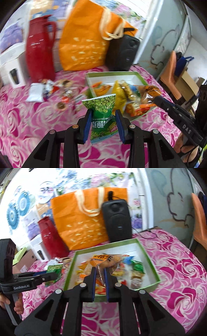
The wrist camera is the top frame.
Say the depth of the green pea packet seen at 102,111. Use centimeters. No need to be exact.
~11cm.

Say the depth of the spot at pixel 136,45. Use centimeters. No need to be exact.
~33cm.

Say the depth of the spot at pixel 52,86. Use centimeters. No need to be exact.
~25cm.

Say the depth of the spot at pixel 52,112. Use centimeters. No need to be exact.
~22cm.

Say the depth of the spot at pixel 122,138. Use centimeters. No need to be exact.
~7cm.

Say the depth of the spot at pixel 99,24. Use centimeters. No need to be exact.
~25cm.

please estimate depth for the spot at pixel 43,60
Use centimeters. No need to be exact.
~23cm.

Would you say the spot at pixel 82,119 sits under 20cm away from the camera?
Yes.

